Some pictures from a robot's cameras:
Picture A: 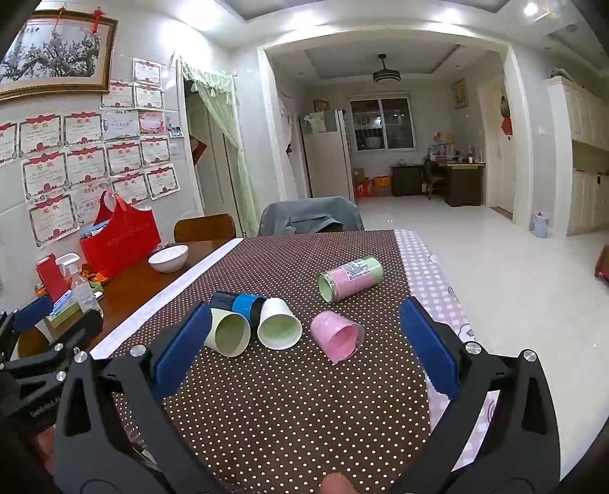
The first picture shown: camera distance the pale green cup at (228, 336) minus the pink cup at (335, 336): 55 millimetres
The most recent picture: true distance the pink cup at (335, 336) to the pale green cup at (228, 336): 195 millimetres
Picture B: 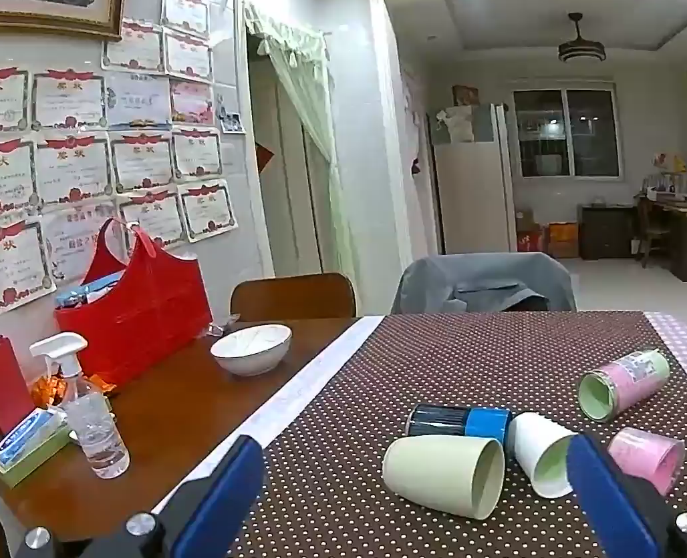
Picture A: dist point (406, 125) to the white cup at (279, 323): 5217 millimetres
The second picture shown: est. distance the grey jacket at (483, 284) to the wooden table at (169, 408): 861 millimetres
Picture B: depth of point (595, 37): 3345 millimetres
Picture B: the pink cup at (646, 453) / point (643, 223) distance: 4578 millimetres
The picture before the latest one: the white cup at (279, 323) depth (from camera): 375 millimetres
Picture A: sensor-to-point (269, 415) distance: 240 millimetres
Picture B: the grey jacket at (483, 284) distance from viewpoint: 1108 millimetres
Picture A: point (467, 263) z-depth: 1748 millimetres
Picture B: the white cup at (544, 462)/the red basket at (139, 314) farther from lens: the red basket
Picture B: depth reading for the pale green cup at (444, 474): 321 millimetres
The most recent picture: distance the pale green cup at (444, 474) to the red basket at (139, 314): 827 millimetres
